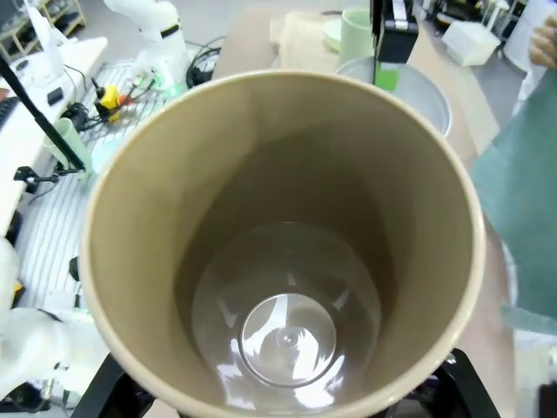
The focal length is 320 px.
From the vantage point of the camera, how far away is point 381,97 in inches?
3.48

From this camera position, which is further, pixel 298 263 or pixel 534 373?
pixel 534 373

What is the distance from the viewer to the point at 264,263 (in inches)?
5.68

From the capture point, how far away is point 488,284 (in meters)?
0.453

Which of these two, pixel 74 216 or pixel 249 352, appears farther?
pixel 74 216

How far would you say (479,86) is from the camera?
1.977m

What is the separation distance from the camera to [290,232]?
0.143 m

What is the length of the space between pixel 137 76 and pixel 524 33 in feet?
10.121

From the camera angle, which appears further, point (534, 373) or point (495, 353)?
point (534, 373)

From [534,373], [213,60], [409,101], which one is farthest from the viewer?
[534,373]

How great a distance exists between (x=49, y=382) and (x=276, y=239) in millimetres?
617

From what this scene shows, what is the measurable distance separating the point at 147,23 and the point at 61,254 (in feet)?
2.014

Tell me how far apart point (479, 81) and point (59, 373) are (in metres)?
2.853

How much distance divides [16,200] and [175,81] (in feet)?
1.847

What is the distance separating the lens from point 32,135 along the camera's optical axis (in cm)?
70.7

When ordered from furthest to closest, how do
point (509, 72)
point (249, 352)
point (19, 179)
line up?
1. point (509, 72)
2. point (19, 179)
3. point (249, 352)

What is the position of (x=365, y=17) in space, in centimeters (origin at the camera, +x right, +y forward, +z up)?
(16.5, 53.3, 39.9)

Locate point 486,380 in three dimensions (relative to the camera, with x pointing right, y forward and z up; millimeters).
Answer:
(324, 382, -261)

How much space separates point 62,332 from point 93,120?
2.050 ft

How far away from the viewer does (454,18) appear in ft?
7.481

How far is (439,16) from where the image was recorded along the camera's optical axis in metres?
2.263

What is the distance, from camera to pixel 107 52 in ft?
7.025

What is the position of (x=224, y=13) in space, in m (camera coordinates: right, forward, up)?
(-0.506, 2.334, 1.773)
